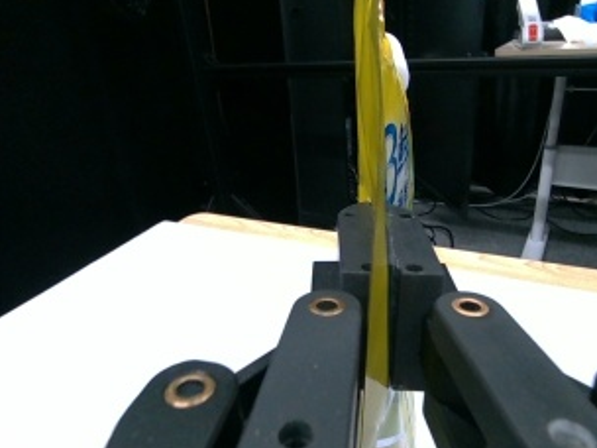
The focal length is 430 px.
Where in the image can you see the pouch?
(383, 114)

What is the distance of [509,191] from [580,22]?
84.2cm

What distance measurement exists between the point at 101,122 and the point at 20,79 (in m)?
0.20

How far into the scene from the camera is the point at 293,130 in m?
1.34

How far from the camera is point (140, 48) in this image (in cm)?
123.5

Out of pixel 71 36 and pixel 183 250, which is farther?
pixel 71 36

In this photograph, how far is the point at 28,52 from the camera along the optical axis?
3.256 ft

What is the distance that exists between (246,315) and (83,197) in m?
0.93

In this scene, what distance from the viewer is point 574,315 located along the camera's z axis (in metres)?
0.32

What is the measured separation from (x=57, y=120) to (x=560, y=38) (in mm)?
1270

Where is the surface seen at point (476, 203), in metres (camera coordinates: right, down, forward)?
(0.814, -0.095, 1.885)

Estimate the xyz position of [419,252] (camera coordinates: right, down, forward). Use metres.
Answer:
(0.024, 0.006, 0.084)

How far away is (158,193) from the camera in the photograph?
4.425 ft

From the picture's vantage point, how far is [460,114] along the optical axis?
4.809 feet

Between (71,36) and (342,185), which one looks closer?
(71,36)

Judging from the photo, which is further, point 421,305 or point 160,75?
point 160,75

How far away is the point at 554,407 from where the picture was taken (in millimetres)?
48

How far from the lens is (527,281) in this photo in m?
0.36
